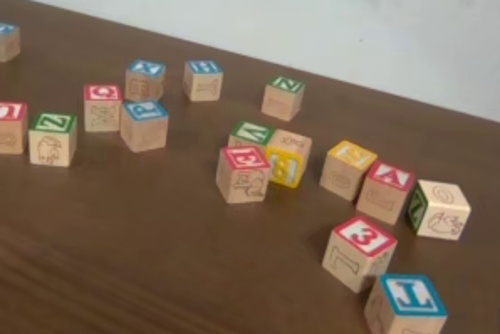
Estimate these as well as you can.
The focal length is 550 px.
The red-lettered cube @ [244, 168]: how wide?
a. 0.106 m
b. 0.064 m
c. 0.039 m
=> c.
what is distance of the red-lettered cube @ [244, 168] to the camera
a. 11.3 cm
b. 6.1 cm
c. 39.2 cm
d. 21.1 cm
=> c.
